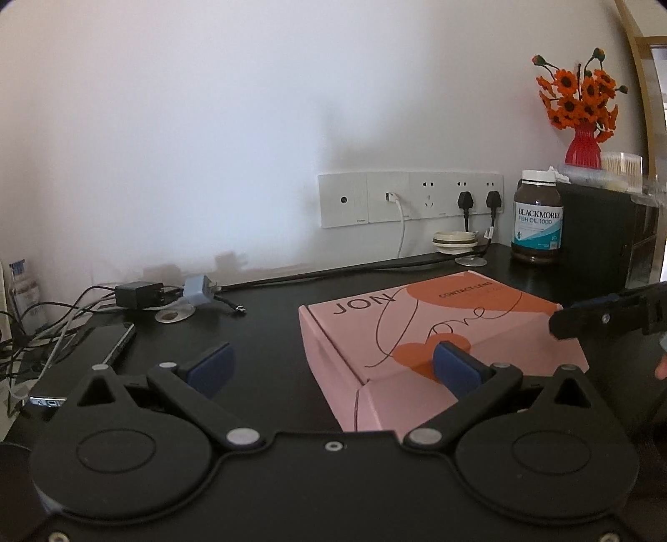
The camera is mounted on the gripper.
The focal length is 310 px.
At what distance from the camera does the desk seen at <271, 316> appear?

36.7 centimetres

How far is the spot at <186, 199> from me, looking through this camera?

44.8 centimetres

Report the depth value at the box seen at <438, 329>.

17.7 centimetres

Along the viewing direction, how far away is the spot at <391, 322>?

19.1 centimetres

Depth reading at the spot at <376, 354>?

15.8 centimetres

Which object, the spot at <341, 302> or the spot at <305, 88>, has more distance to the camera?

the spot at <305, 88>

